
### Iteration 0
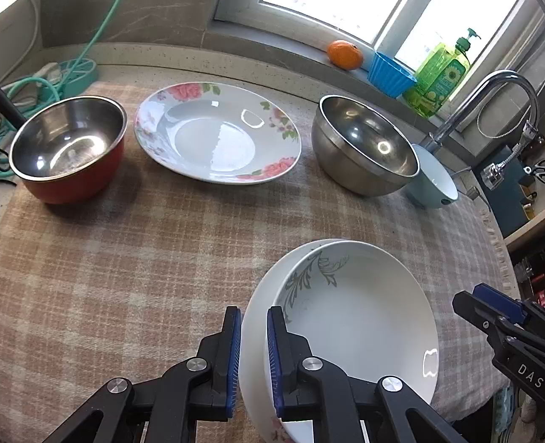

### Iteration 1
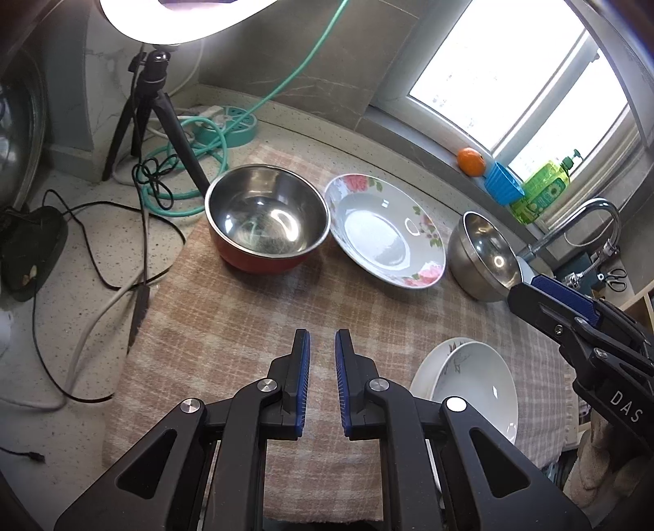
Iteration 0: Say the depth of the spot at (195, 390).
About 2.6 inches.
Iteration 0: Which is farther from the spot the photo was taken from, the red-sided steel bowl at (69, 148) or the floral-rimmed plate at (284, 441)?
The red-sided steel bowl.
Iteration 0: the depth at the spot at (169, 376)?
About 2.6 inches.
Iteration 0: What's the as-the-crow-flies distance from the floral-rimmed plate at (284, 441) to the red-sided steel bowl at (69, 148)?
About 12.1 inches.
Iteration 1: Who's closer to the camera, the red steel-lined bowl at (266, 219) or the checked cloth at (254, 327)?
The checked cloth.
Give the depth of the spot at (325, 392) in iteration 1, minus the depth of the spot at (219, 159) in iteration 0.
-2.4 inches.
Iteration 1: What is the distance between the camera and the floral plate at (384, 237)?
About 12.8 inches.
